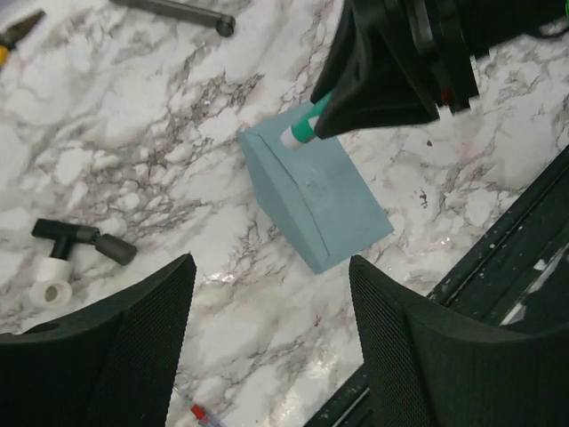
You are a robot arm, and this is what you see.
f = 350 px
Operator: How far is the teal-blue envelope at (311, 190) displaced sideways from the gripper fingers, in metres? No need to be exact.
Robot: 0.04 m to the right
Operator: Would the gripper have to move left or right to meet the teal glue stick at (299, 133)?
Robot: right
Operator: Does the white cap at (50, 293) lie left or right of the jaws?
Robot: left
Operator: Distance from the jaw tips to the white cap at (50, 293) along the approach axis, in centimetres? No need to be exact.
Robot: 11 cm
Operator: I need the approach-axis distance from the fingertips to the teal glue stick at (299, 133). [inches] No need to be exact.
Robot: 5 in
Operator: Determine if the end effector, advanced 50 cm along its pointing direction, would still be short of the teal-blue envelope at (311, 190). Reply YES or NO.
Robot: NO
